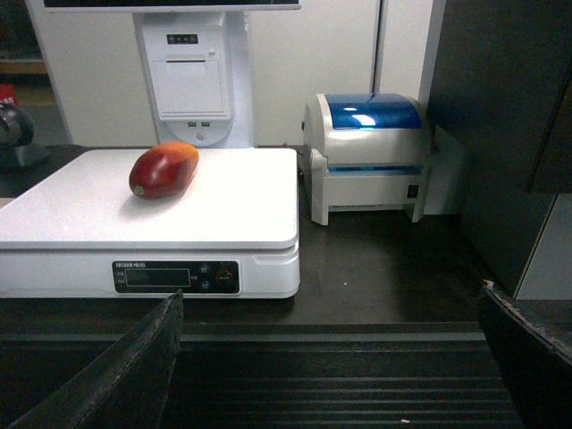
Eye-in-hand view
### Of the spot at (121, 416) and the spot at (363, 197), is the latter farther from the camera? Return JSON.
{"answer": true}

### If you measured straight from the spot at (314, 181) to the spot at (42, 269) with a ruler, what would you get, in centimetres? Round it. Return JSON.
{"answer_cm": 35}

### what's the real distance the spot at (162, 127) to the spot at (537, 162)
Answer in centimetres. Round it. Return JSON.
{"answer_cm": 59}

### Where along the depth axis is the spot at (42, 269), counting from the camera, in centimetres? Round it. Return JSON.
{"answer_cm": 37}

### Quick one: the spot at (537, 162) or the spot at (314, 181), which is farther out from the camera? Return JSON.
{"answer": "spot at (314, 181)"}

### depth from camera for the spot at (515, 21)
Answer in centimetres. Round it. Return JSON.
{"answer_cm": 30}

